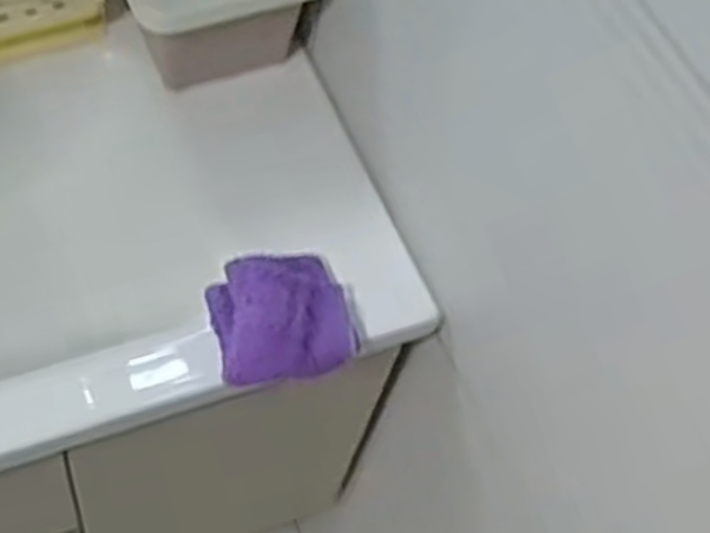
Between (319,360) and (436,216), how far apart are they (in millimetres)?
152

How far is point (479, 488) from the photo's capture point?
84.8 centimetres

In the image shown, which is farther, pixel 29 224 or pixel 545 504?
pixel 29 224

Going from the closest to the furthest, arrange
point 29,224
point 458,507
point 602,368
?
point 602,368
point 458,507
point 29,224

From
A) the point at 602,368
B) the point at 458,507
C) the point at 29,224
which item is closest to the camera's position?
the point at 602,368

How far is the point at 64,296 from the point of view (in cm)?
98.9

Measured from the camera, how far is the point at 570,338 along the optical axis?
797 mm

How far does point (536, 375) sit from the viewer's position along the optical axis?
0.813 metres

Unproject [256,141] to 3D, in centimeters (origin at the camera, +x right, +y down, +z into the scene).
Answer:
(-9.1, -11.5, 95.5)

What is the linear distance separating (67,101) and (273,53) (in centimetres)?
19.3

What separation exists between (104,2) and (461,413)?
464 millimetres

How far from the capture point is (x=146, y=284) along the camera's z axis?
3.252 ft

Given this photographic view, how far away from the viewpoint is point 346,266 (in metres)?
0.995

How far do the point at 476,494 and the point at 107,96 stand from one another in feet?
1.547

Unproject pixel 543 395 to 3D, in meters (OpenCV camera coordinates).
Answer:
(0.140, 0.097, 0.812)

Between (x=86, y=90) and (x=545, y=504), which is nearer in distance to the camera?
(x=545, y=504)

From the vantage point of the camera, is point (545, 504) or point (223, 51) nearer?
point (545, 504)

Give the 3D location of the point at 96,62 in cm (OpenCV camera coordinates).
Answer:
(-23.2, -18.3, 91.1)

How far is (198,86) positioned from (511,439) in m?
0.402

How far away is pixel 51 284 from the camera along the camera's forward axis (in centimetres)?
98.2

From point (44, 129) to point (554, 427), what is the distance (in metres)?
0.512

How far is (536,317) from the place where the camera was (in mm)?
807

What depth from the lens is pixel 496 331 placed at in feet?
2.701
